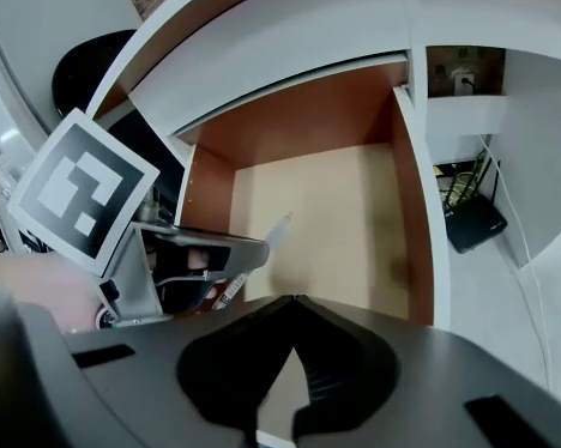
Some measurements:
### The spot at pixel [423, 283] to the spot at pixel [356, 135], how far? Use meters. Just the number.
0.192

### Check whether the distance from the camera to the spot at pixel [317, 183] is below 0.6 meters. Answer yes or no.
Yes.

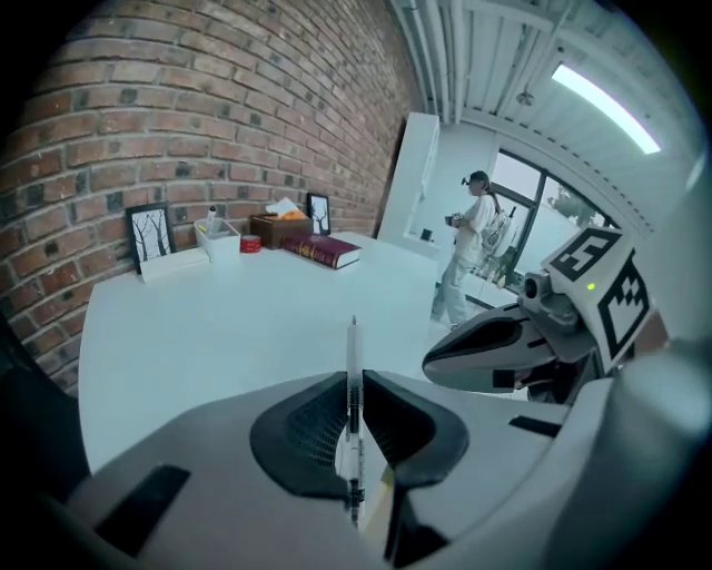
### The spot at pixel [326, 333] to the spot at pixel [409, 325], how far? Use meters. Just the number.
0.164

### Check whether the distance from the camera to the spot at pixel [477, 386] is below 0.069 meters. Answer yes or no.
No.

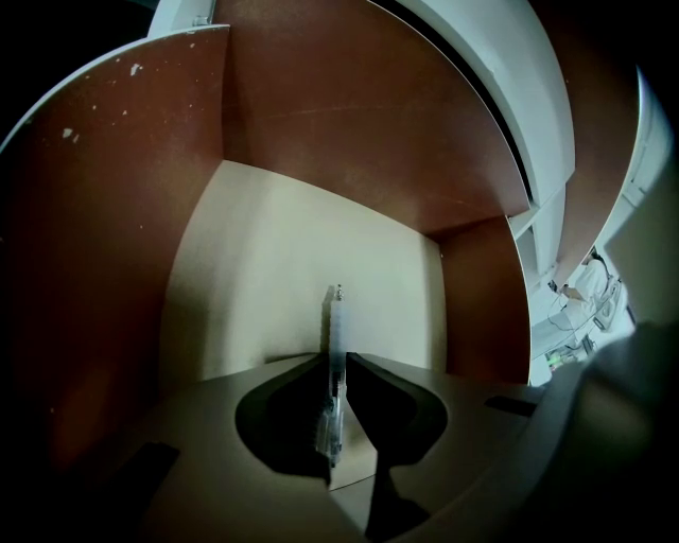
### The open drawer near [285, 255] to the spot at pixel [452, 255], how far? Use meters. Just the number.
0.212

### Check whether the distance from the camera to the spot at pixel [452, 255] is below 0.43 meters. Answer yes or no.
Yes.

